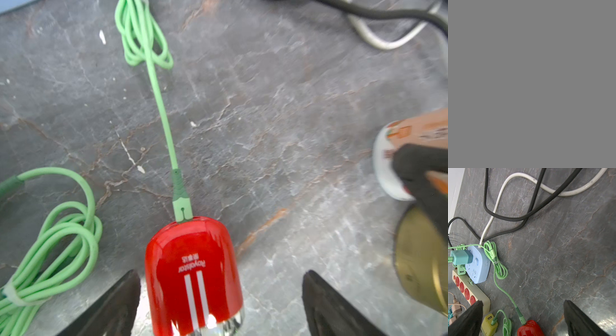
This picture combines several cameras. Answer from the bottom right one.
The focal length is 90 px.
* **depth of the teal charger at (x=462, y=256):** 26 centimeters.
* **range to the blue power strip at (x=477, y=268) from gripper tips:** 22 centimeters.
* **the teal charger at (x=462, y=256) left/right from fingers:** 17 centimeters to the left.
